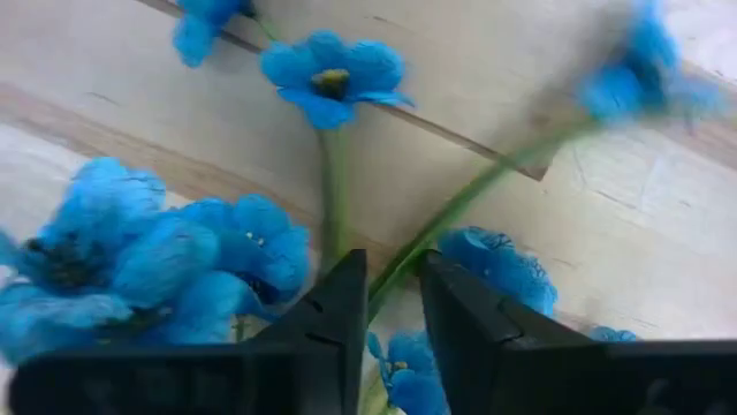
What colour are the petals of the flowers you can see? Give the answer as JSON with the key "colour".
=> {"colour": "blue"}
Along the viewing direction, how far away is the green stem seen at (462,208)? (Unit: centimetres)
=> 10.2
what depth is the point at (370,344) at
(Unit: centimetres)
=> 10.7
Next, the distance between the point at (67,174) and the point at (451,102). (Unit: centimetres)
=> 10.4
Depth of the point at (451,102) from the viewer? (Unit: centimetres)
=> 9.6
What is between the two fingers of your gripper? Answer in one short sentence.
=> A flower stem is between the gripper's fingers.
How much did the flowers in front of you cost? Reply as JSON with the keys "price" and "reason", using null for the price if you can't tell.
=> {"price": null, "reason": "The photo doesn't show what the flowers cost."}
